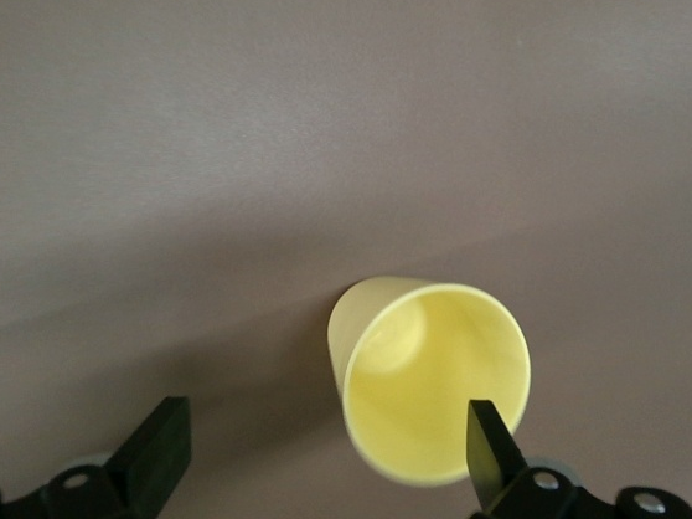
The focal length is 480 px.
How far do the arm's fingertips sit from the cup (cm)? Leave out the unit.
10.8
